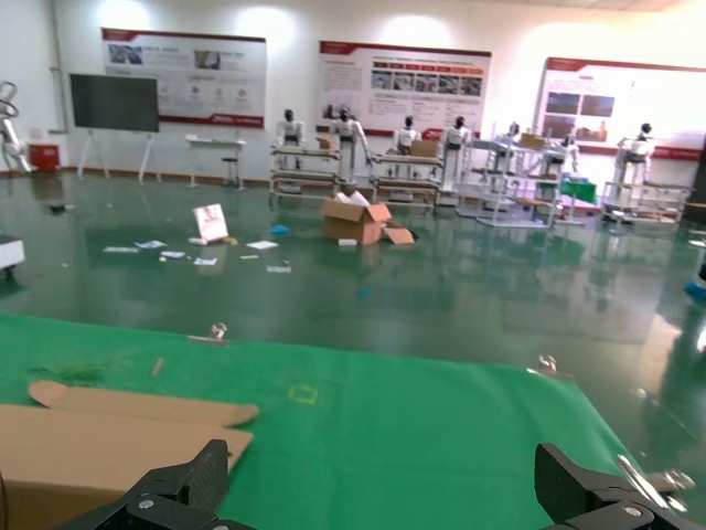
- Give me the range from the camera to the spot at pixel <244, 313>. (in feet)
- ~9.2 ft
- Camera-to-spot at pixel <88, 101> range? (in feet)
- ~24.1 ft
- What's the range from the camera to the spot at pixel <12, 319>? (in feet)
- ~2.6 ft
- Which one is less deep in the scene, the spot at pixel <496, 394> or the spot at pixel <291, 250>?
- the spot at pixel <496, 394>
